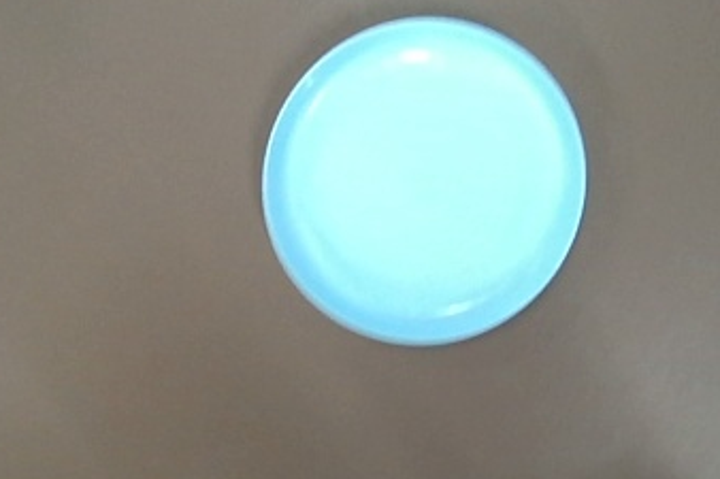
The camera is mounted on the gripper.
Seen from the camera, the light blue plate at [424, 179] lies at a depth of 49 centimetres.
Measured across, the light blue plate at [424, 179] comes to 19 centimetres.
